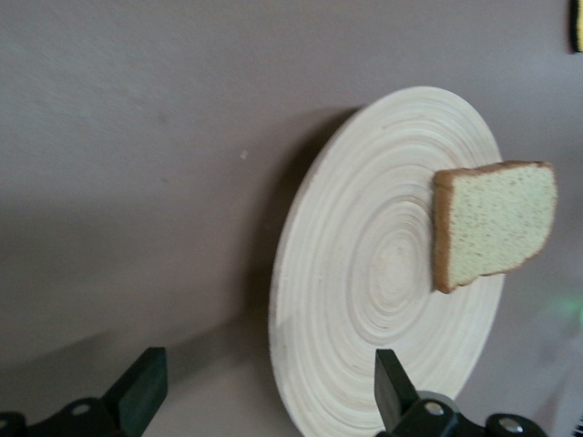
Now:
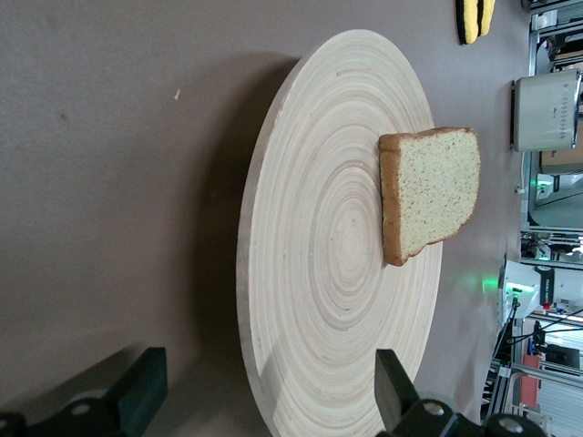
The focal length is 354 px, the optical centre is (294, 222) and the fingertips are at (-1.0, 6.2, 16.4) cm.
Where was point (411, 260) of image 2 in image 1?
[463, 289]
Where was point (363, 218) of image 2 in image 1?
[412, 247]
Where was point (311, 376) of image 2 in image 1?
[339, 380]
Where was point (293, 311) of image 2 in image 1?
[326, 325]
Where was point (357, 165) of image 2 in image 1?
[408, 199]
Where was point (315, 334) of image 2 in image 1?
[347, 346]
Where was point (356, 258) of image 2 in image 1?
[400, 282]
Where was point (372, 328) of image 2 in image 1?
[411, 347]
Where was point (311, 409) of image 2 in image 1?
[334, 407]
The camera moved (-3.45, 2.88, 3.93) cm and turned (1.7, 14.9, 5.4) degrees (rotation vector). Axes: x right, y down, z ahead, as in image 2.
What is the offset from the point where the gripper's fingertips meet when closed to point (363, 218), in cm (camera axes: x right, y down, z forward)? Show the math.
Same point in image 1: (412, 247)
Lens distortion: small
Corrected for the turn = (412, 247) rotated by (-1.7, -14.9, -5.4) degrees = (318, 250)
Shift in x = 318 - 363 = -45 px
Pixels from centre = 318 - 294 = 24 px
Depth = (focal length * move right - pixels from centre * move ahead) / shift = (354 * (-3.45) - 24 * 3.93) / (-45) = (-1221.3 - 94.32) / (-45) = -1315.62 / (-45) = 29.2 cm
Right of the camera = (x - centre x) * depth / focal length = (363 - 294) * 29.2 / 354 = 5.7 cm
Down from the camera = (y - centre y) * depth / focal length = (218 - 222) * 29.2 / 354 = -0.3 cm
Offset = (right, down, depth) - fingertips = (5.7, -0.3, 29.2) - (-1.0, 6.2, 16.4) = (6.7, -6.5, 12.8) cm
Between the fingers? no
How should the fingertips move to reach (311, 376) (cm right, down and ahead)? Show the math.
Same point in image 1: (339, 380)
Lens distortion: small
Corrected for the turn = (339, 380) rotated by (-1.7, -14.9, -5.4) degrees = (262, 391)
Shift in x = 262 - 311 = -49 px
Pixels from centre = 262 - 294 = -32 px
Depth = (focal length * move right - pixels from centre * move ahead) / shift = (354 * (-3.45) - (-32) * 3.93) / (-49) = (-1221.3 - (-125.76)) / (-49) = -1095.54 / (-49) = 22.4 cm
Right of the camera = (x - centre x) * depth / focal length = (311 - 294) * 22.4 / 354 = 1.1 cm
Down from the camera = (y - centre y) * depth / focal length = (376 - 222) * 22.4 / 354 = 9.7 cm
Offset = (right, down, depth) - fingertips = (1.1, 9.7, 22.4) - (-1.0, 6.2, 16.4) = (2.1, 3.5, 6.0) cm
Between the fingers? no
